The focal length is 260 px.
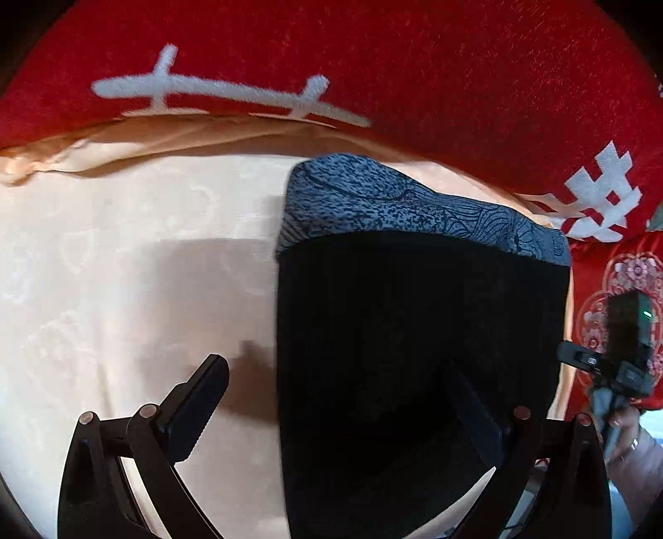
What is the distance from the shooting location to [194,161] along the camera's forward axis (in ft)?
0.462

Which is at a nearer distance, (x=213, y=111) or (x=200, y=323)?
(x=213, y=111)

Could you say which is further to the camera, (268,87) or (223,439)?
(223,439)

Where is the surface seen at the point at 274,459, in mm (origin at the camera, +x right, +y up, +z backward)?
(-41, -123, -140)

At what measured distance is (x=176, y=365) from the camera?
12.9 cm

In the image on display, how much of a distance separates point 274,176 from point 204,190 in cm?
4.8

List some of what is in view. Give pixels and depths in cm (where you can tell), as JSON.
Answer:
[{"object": "blue-grey patterned waistband", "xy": [394, 203]}, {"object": "red blanket", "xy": [414, 83], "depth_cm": 8.9}, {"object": "peach cloth", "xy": [124, 290], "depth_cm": 12.2}]

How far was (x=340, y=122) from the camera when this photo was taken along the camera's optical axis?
0.396 ft

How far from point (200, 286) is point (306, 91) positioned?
0.122 meters

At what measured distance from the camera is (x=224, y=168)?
14.8 centimetres

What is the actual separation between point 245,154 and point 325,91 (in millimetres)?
83

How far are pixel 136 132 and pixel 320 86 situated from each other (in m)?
0.117

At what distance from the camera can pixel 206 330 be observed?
0.138m

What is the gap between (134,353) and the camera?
0.120 metres

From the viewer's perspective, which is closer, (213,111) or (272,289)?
(213,111)

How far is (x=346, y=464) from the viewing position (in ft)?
0.282

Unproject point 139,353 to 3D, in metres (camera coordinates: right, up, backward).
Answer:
(-0.122, -0.047, -0.122)

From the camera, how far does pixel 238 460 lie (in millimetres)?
131
